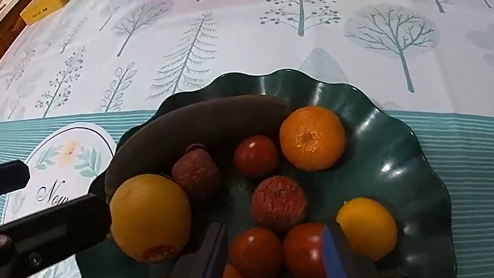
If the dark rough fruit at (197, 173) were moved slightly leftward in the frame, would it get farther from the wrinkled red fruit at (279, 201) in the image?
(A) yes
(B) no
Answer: A
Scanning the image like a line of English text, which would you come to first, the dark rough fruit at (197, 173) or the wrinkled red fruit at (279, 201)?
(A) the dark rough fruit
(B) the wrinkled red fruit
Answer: A
